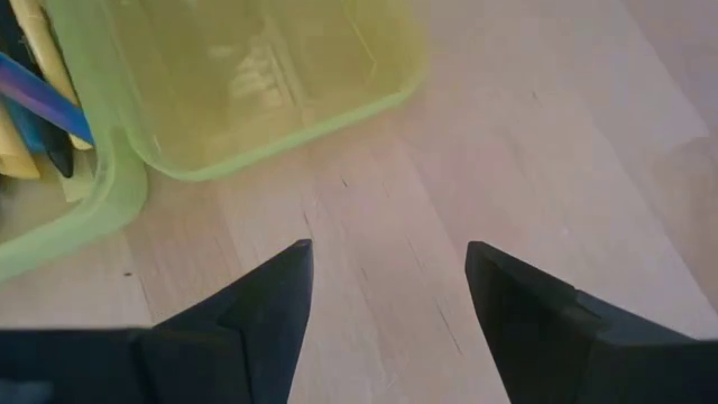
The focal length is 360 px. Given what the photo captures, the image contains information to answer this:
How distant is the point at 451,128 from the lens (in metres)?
0.181

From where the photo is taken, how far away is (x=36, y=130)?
0.584ft

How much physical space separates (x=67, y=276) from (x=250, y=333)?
16.1 cm

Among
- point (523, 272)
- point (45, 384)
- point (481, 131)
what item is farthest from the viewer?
point (481, 131)

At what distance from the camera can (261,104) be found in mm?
186

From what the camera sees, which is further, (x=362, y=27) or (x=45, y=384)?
(x=362, y=27)

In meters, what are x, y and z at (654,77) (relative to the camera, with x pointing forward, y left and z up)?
(0.184, -0.152, 0.063)

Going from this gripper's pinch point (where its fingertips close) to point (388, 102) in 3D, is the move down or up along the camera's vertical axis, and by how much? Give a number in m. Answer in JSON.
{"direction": "up", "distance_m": 0.068}

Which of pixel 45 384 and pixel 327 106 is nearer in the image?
pixel 45 384

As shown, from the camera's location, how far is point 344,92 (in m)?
0.187

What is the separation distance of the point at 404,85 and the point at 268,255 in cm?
10.8

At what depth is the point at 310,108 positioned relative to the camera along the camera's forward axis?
7.29 inches

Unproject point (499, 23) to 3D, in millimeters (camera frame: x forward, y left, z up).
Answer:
(192, -75, 94)

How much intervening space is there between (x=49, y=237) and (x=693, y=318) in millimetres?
292

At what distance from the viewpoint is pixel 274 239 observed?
0.172 m

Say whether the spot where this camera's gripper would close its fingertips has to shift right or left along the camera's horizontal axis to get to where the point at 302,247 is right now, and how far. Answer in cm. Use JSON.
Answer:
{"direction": "left", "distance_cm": 2.6}

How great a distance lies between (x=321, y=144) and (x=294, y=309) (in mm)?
110

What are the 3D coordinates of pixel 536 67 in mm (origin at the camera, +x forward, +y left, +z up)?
(187, -92, 68)

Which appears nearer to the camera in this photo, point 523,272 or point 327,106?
point 523,272

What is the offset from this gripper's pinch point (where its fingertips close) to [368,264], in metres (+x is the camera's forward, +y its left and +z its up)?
(0.059, 0.006, -0.011)

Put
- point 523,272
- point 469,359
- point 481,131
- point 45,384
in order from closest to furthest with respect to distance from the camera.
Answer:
point 45,384, point 523,272, point 469,359, point 481,131

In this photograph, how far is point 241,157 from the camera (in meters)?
0.178

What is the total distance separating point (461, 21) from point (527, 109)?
59 mm

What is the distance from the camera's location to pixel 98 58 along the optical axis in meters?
0.192

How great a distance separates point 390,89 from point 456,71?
0.115ft

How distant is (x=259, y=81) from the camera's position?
0.620 ft

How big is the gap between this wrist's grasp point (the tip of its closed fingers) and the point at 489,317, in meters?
0.031
